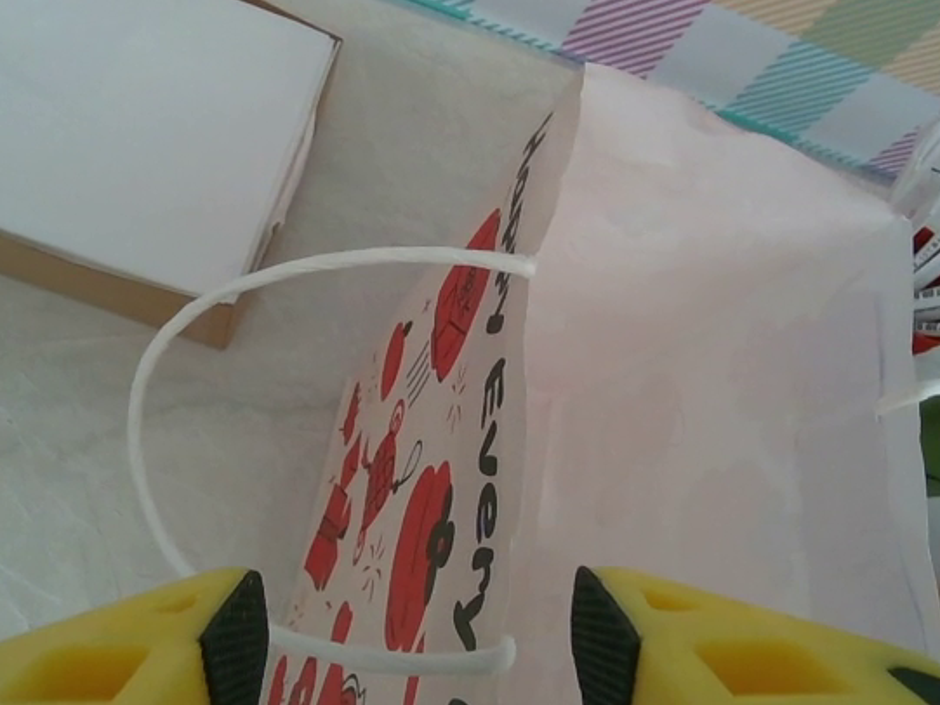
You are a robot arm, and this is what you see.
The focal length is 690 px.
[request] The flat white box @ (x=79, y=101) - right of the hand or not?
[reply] nope
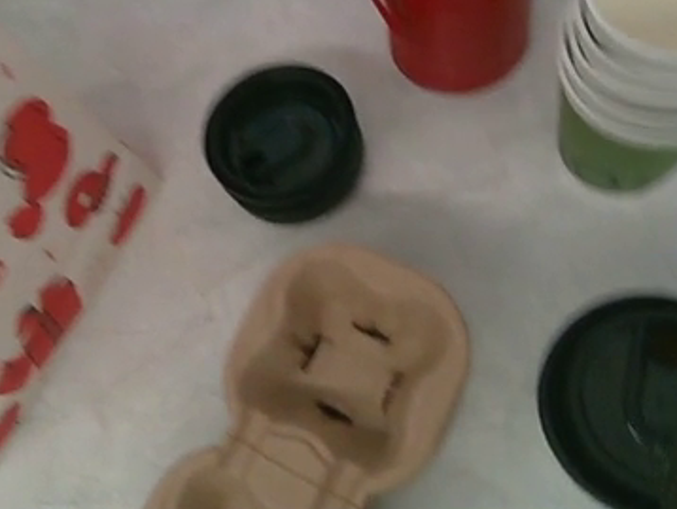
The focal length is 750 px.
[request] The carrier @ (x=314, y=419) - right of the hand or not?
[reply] yep
